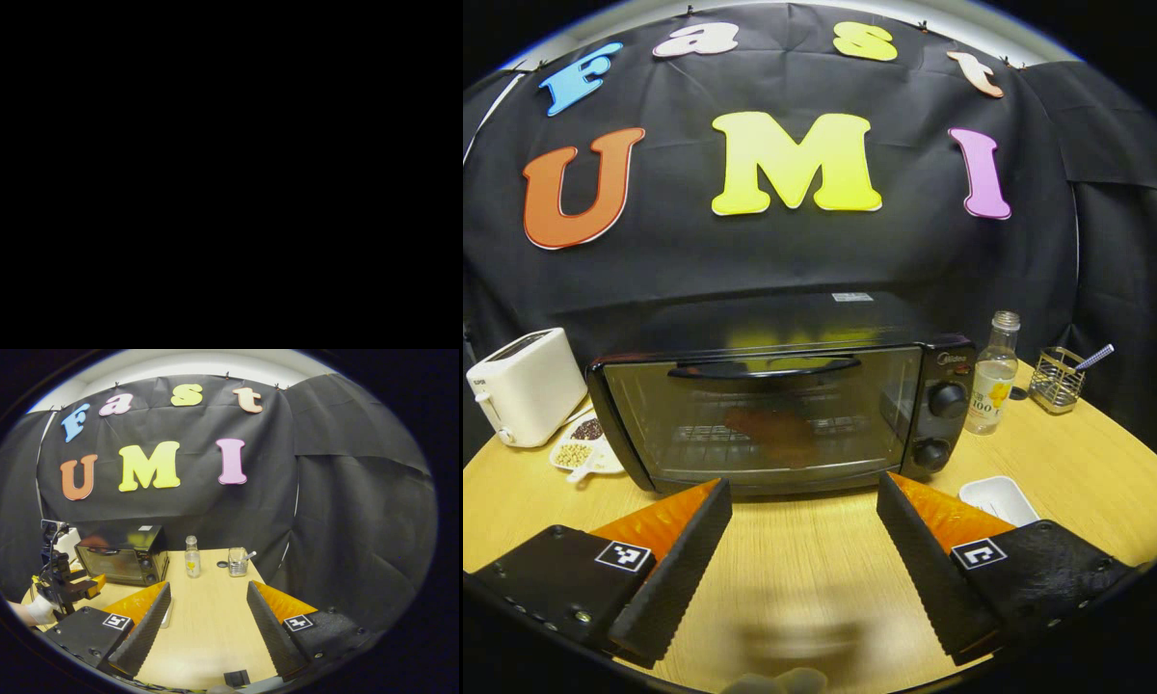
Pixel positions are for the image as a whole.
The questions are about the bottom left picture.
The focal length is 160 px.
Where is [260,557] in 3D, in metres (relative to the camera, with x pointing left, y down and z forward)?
(-0.230, 0.292, 1.052)

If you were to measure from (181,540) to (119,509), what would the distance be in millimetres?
427

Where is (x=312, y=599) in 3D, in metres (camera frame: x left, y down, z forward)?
(-0.567, 0.558, 0.771)

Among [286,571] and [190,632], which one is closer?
[190,632]

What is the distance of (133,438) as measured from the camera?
0.632m

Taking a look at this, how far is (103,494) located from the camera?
0.648 m

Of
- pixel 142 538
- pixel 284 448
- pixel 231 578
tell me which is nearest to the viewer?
pixel 142 538

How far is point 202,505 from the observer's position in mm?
837

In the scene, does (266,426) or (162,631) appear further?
(266,426)

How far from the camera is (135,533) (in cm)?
54.9

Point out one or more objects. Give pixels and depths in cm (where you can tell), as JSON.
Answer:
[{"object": "small black square", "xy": [236, 678]}, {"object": "oven", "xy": [122, 555], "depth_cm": 42.1}]

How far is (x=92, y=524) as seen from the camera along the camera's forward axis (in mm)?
664

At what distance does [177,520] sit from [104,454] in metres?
0.653

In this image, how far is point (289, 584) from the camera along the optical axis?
3.317 ft

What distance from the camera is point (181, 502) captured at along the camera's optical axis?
0.806 metres

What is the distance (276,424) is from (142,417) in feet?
2.761

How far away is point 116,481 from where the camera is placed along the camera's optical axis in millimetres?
659

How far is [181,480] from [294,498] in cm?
72.3
